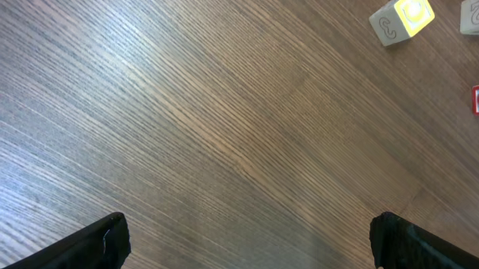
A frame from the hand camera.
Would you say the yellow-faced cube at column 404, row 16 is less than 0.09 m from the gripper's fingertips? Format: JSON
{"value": false}
